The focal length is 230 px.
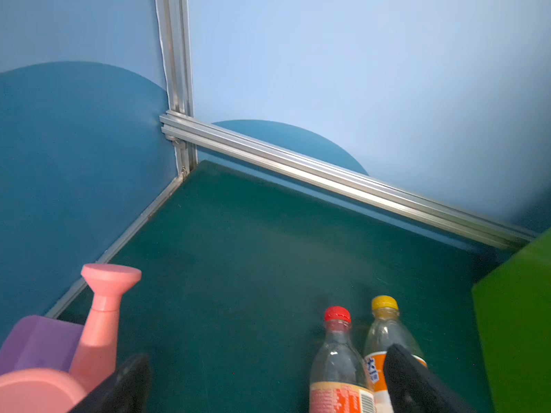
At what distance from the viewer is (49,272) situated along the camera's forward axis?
0.853 feet

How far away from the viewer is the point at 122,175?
34.3cm

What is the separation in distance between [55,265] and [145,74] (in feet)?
0.902

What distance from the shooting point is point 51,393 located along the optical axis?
0.390 feet

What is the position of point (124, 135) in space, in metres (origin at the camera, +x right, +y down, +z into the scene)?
(-0.221, -0.096, 0.333)

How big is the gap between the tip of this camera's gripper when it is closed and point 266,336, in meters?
0.205

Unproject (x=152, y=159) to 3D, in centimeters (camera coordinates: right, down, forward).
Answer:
(-21.6, -7.6, 40.0)

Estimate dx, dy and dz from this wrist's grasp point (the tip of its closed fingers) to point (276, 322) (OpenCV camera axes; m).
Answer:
(0.006, 0.082, 0.198)

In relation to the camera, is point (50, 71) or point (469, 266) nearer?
point (50, 71)

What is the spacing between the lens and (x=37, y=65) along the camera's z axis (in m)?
0.222

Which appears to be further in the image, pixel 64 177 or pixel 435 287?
pixel 435 287

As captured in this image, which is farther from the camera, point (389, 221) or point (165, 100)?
point (389, 221)

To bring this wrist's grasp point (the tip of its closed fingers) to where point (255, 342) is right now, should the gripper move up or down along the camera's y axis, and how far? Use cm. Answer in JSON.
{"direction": "down", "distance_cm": 9.5}

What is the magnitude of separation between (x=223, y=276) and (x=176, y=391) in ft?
0.428

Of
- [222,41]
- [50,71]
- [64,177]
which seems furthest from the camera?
[222,41]

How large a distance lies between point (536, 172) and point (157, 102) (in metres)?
0.575

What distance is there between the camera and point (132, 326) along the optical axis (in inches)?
9.77

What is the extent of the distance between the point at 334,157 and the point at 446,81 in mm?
168

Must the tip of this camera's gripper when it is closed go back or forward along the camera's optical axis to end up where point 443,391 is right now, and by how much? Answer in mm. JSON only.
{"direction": "back", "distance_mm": 23}

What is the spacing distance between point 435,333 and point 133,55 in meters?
0.553

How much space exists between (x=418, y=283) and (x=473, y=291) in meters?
0.093

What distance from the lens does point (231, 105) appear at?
415 mm

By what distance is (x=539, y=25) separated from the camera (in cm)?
27.3

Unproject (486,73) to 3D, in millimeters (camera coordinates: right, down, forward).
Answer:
(253, -148, 306)

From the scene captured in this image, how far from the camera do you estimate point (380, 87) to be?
0.343m

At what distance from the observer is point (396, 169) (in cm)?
40.3

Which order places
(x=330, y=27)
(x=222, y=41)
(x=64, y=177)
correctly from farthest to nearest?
(x=222, y=41) > (x=330, y=27) > (x=64, y=177)
